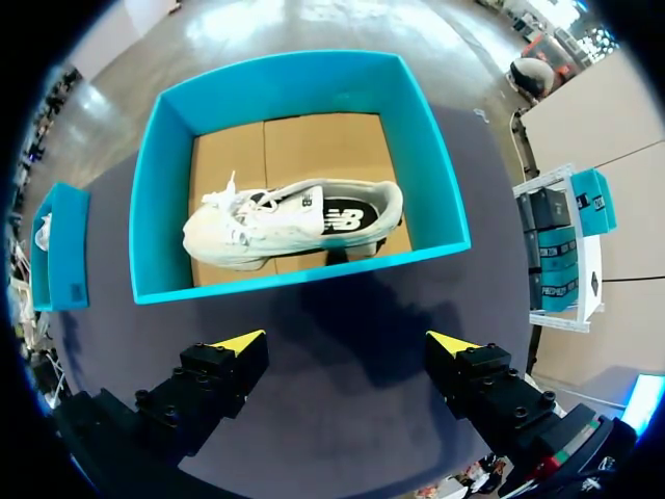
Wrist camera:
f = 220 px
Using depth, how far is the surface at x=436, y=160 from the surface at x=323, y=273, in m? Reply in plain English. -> The estimated distance from the surface at x=323, y=273 to the surface at x=436, y=160 is 0.184 m.
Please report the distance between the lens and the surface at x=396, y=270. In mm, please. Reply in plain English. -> In camera coordinates, the surface at x=396, y=270 has a depth of 336 mm.
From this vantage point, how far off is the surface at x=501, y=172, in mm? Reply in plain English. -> The distance from the camera to the surface at x=501, y=172 is 394 mm.
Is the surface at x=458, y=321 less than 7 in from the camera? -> No
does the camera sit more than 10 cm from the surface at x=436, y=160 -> Yes
